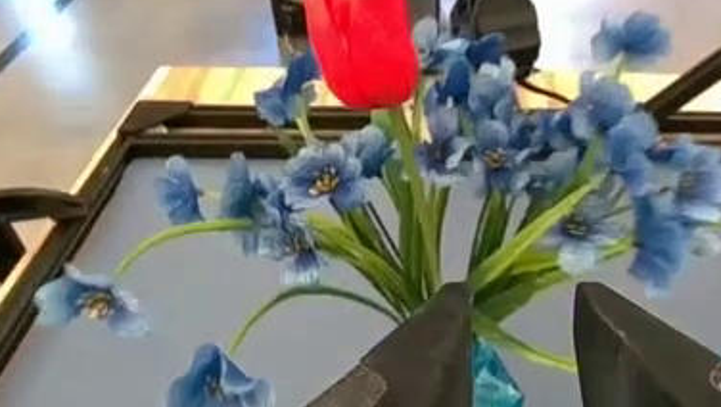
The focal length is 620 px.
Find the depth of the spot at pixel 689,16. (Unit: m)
roughly 2.79 m
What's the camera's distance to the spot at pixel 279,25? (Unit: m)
roughly 2.61 m
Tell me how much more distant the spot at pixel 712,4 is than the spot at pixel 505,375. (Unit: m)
roughly 2.52 m
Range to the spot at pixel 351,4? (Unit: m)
roughly 0.18 m
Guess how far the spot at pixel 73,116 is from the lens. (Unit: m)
roughly 2.32 m
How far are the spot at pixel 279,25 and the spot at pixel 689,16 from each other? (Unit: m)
roughly 1.92 m
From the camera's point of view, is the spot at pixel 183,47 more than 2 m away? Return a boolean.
true
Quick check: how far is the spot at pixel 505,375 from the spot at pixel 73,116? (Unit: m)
roughly 2.26 m
